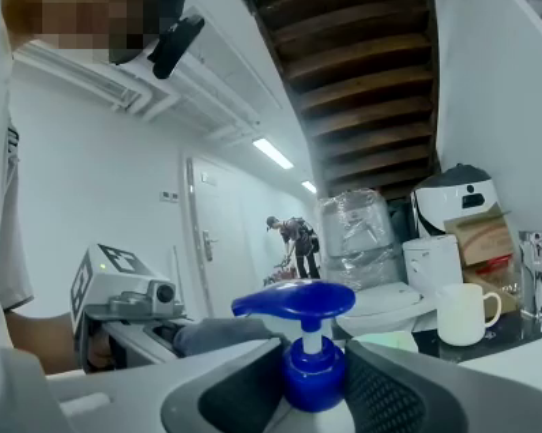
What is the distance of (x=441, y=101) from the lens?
54.63 inches

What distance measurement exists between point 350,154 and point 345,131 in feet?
0.90

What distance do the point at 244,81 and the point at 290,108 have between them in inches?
23.37

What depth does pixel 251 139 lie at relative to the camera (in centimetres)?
275.1

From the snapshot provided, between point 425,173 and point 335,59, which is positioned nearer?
point 335,59

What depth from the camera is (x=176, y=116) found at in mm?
2240

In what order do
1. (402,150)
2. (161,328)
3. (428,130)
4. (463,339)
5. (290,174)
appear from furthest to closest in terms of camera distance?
1. (290,174)
2. (402,150)
3. (428,130)
4. (463,339)
5. (161,328)

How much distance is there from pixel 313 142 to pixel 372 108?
641 mm

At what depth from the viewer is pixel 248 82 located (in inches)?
79.72

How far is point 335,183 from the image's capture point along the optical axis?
2.35 metres

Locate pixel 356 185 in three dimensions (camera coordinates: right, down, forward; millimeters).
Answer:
(973, -377, 2256)

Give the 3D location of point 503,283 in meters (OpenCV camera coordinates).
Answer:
(1.098, 0.300, 0.564)

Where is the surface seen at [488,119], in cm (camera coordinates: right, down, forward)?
(134.5, -70.6, 83.0)

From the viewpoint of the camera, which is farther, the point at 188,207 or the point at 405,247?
the point at 188,207

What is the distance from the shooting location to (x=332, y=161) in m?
2.15

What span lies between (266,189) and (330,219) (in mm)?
2576

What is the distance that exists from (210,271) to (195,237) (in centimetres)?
40.0

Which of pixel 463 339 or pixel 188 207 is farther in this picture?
pixel 188 207

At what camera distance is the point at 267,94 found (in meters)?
2.07

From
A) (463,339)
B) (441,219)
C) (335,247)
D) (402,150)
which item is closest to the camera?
(463,339)

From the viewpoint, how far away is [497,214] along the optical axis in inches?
26.10

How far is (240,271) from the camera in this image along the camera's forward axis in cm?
264.4

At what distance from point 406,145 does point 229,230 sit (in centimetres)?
230.9
